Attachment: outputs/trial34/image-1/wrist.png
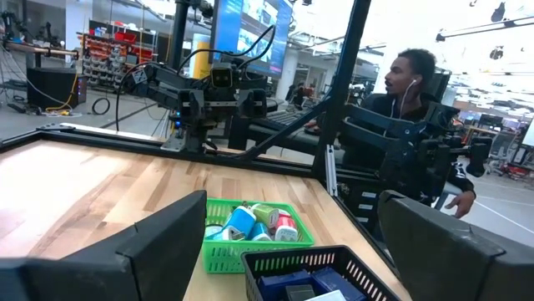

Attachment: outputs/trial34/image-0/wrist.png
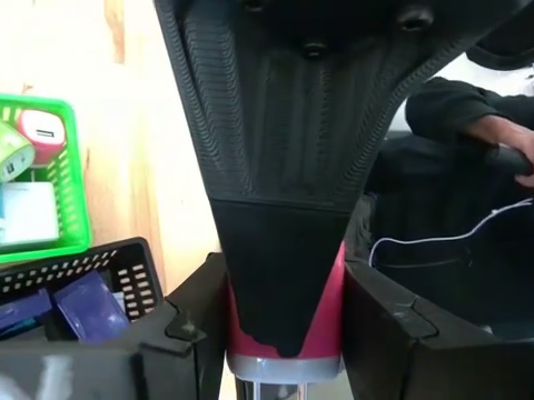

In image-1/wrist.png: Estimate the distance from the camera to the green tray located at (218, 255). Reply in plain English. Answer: Around 33.1 centimetres.
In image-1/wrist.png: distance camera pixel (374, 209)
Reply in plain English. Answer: Looks like 83.8 centimetres.
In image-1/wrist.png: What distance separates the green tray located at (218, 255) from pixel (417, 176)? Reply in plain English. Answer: Around 72.4 centimetres, point to point.
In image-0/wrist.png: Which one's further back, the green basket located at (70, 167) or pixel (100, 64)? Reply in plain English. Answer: That's pixel (100, 64).
